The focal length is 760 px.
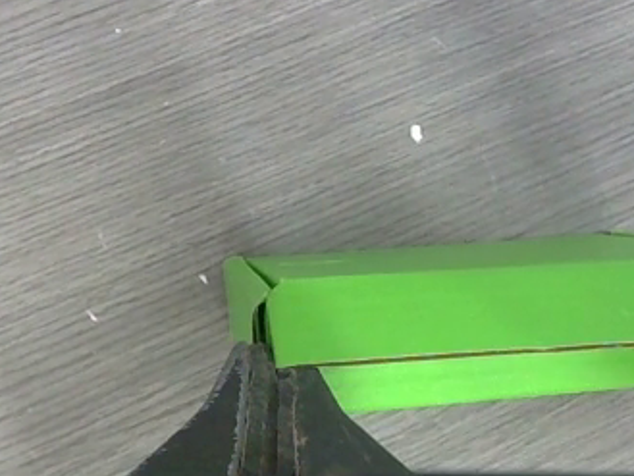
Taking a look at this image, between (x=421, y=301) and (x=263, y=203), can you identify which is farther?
(x=263, y=203)

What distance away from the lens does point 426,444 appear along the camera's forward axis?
0.237 meters

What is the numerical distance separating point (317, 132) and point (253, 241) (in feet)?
0.129

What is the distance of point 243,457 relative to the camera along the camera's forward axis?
9.0 centimetres

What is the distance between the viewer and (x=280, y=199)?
0.763 ft

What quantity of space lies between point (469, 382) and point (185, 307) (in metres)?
0.095

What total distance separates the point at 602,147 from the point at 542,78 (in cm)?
3.0

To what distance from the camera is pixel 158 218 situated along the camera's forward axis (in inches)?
8.90

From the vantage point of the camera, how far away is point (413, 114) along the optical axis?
24.1cm

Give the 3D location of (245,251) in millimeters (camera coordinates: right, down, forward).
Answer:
(-22, 4, 230)

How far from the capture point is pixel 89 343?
0.724 feet

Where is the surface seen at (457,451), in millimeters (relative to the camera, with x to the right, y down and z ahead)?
(45, 68, 238)

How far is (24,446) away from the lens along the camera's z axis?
21.6cm

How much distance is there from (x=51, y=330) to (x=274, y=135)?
8.9cm

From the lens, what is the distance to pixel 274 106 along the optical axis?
0.234 meters

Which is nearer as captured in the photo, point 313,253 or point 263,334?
point 263,334

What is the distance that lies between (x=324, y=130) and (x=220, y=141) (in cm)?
3.2

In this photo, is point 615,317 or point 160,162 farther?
point 160,162

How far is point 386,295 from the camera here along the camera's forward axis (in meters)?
0.149

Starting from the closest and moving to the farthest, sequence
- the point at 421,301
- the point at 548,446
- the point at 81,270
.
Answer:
the point at 421,301, the point at 81,270, the point at 548,446

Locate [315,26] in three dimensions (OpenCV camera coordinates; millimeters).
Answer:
(-1, -65, 237)

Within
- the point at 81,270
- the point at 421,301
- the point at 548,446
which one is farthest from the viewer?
the point at 548,446

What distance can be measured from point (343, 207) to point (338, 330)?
98 millimetres
